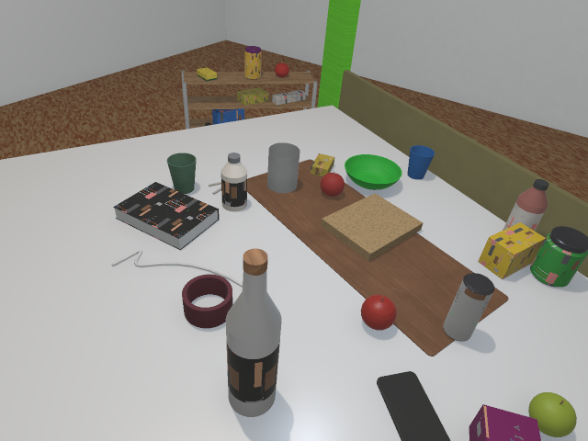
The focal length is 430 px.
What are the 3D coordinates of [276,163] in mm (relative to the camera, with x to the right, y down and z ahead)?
(-46, -147, 1120)

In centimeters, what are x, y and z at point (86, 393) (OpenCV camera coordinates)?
(-32.7, 27.3, 68.2)

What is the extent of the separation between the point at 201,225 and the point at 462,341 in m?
0.605

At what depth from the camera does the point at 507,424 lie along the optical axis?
2.035ft

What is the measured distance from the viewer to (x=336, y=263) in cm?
96.2

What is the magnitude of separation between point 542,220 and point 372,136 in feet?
2.003

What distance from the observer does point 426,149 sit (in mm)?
1275

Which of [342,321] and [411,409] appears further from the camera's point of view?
[342,321]

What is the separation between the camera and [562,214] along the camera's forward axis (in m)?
1.041

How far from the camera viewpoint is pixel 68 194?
1.098 m

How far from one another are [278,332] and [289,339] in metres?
0.222

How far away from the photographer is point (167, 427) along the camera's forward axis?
64.8 centimetres

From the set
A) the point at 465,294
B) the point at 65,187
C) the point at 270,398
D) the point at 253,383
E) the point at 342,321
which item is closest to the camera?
the point at 253,383

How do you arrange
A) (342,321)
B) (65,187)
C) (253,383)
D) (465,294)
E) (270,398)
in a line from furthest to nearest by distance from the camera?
(65,187), (342,321), (465,294), (270,398), (253,383)

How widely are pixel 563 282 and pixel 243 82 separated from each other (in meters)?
1.718

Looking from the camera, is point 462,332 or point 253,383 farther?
point 462,332

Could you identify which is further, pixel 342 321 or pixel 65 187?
pixel 65 187

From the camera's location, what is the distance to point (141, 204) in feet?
3.381

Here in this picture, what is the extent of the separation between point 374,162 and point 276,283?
564 mm

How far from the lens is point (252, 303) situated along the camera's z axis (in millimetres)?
545

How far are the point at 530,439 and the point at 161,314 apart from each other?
2.074 ft

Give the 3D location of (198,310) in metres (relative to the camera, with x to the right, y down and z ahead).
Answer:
(-0.169, 0.161, 0.770)

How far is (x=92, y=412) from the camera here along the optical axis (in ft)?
2.158
